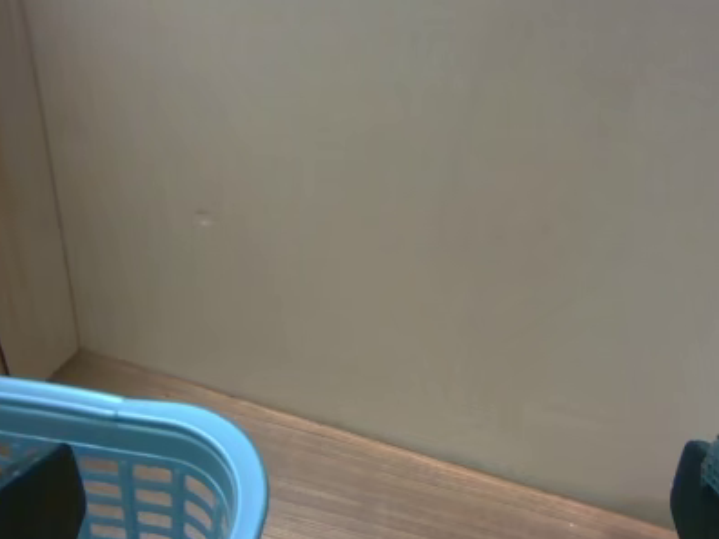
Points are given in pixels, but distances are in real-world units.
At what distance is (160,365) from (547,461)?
0.491 metres

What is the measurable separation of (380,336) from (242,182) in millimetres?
218

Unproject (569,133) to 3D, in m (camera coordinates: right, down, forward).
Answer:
(0.171, -0.111, 0.472)

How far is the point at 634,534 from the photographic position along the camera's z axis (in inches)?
25.54

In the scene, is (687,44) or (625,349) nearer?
(687,44)

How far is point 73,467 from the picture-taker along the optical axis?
0.096 meters

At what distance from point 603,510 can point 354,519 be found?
0.291 m

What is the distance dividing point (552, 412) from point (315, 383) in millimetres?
274

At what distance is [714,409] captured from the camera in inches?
22.49

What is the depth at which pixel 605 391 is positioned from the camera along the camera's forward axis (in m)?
0.597

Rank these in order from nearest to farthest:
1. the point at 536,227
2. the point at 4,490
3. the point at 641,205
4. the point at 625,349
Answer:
1. the point at 4,490
2. the point at 641,205
3. the point at 536,227
4. the point at 625,349

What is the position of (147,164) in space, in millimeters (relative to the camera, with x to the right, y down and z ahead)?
(-215, -107, 606)

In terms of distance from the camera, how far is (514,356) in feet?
1.986

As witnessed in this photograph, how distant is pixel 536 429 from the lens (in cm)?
64.9

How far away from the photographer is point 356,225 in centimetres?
57.6

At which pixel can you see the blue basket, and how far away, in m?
(191, 447), 0.366 m

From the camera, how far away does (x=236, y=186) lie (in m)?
0.591

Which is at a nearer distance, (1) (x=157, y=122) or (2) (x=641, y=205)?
(2) (x=641, y=205)
